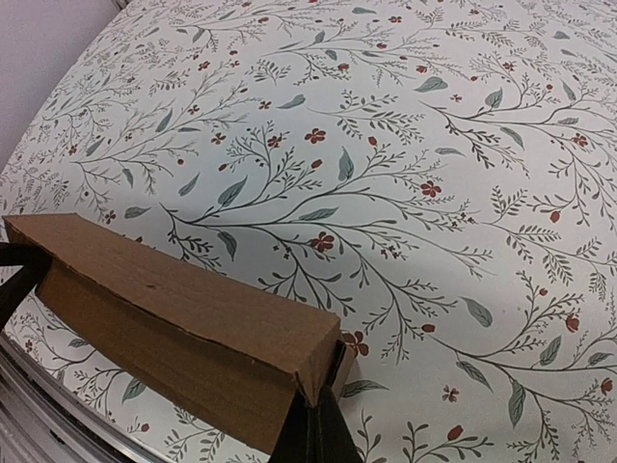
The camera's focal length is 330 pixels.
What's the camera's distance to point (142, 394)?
Depth: 20.6 cm.

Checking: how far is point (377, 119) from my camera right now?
Maybe 26.5 cm.

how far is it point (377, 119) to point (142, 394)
roughly 29.3 cm

